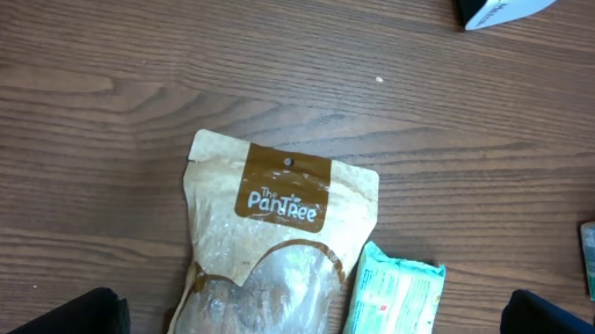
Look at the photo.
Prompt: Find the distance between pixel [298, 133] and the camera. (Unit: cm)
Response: 31.7

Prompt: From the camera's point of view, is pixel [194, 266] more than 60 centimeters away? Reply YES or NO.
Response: NO

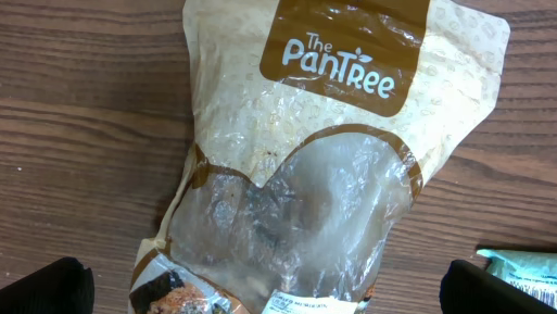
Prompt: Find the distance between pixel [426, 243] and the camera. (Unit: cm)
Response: 22.2

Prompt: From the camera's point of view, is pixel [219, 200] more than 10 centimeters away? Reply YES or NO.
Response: YES

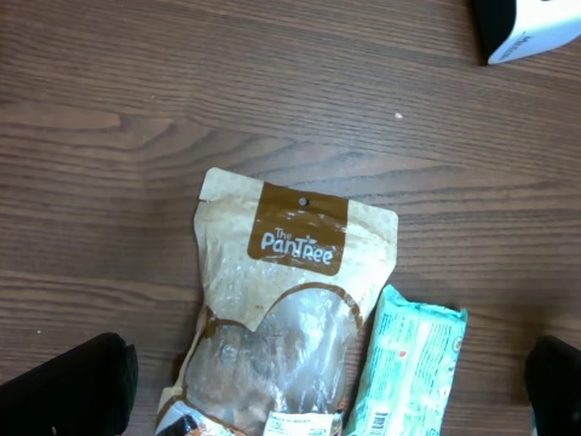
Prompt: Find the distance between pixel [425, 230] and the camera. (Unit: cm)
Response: 32.7

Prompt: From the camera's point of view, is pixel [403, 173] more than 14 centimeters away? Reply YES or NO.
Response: YES

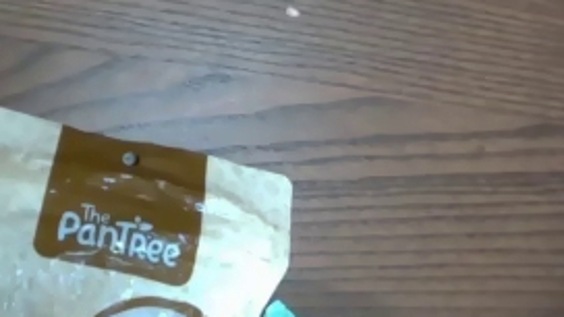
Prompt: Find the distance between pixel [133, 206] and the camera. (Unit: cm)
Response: 28.5

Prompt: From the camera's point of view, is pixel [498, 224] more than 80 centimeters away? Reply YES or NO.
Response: NO

